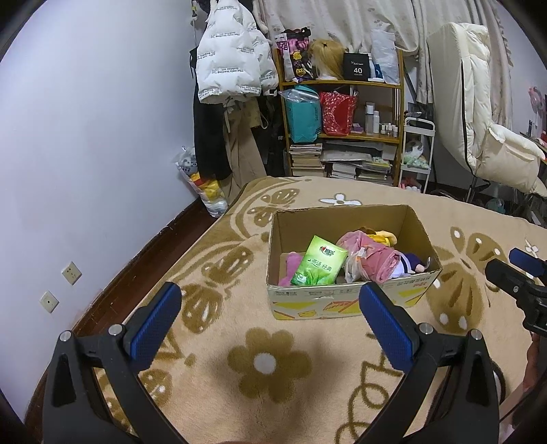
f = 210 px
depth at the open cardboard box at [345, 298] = 25.4 centimetres.
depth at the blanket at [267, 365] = 25.1 centimetres.
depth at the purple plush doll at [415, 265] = 24.5 centimetres.
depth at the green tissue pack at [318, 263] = 27.5 centimetres.
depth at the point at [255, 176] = 128.7 centimetres.
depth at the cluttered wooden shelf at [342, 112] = 101.1 centimetres.
